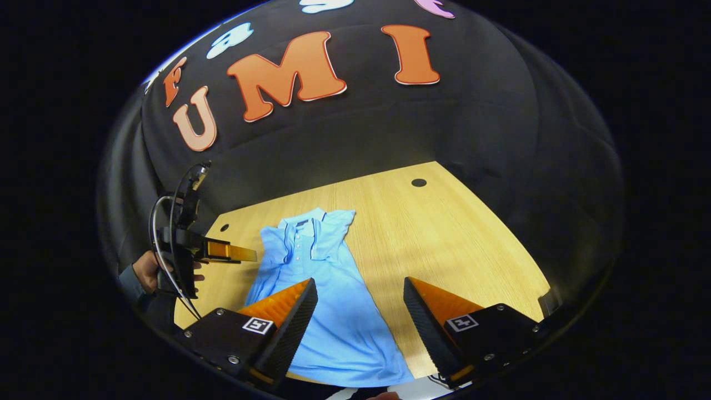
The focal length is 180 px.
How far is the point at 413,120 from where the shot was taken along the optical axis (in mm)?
532

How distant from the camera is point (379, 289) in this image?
0.31 metres

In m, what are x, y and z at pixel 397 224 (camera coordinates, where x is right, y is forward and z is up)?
(0.106, 0.447, -0.057)

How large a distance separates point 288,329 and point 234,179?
2.459 ft

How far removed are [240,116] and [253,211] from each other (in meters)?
0.44

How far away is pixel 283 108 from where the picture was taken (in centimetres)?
45.2

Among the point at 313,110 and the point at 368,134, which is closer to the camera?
the point at 313,110

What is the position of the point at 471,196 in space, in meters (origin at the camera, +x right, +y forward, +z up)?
(0.346, 0.460, 0.028)

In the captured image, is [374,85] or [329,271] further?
[374,85]

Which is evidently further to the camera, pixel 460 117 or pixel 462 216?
pixel 460 117

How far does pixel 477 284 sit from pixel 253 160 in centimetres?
78.9

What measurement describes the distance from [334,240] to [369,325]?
0.791 ft

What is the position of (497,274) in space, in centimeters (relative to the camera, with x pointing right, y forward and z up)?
(28.6, 24.9, -16.1)

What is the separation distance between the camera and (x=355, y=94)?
17.70 inches

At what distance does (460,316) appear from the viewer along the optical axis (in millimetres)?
66

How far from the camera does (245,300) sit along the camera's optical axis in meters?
0.31

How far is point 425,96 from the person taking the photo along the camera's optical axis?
46.0 centimetres

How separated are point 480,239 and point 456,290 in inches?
6.14

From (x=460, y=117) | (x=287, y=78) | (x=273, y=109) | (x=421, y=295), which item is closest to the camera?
(x=421, y=295)

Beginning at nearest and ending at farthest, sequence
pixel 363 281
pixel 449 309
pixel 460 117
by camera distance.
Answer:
pixel 449 309 < pixel 363 281 < pixel 460 117

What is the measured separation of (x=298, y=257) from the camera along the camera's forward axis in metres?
0.41

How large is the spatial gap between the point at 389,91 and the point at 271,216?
0.63 m

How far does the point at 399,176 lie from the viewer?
0.64m
